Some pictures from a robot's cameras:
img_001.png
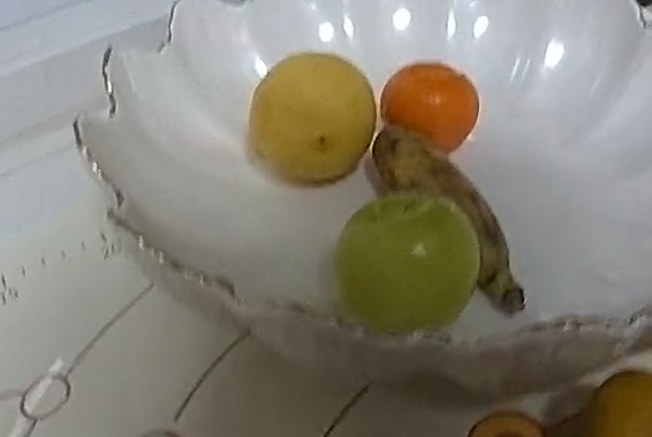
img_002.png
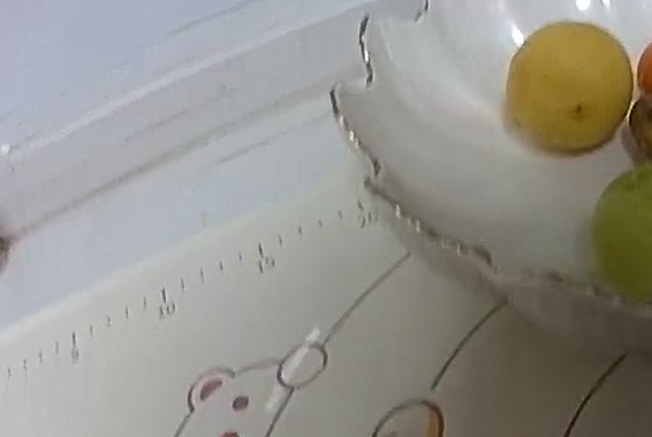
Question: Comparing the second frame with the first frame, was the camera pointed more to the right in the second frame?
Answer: No.

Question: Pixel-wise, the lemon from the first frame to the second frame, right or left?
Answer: Right.

